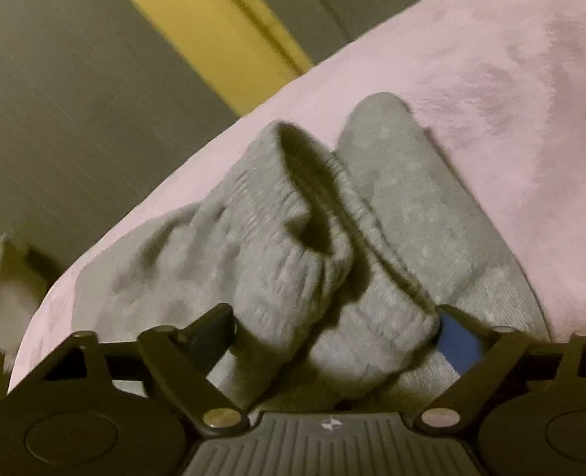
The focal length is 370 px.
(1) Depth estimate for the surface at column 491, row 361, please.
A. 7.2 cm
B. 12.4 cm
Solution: A
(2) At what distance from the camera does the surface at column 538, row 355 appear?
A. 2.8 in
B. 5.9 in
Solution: A
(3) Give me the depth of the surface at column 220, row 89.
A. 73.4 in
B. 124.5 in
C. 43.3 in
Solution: C
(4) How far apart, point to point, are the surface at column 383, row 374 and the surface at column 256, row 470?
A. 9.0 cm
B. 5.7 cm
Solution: A
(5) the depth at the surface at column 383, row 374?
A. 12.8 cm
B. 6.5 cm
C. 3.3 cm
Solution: A
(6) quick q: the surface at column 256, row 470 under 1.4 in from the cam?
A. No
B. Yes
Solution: A
